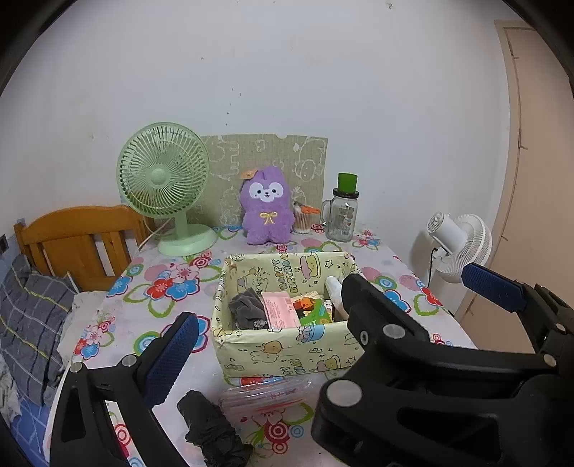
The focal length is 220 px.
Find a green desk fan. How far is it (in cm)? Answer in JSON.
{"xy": [163, 180], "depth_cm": 37.6}
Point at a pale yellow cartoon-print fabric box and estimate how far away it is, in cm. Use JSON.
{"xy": [287, 354], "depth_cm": 21.9}
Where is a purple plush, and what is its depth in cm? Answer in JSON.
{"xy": [266, 212], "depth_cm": 55.6}
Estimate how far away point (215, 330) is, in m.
0.198
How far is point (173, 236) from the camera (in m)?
0.550
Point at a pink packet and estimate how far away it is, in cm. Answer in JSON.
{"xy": [278, 313], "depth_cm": 27.2}
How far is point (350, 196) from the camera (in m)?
0.551
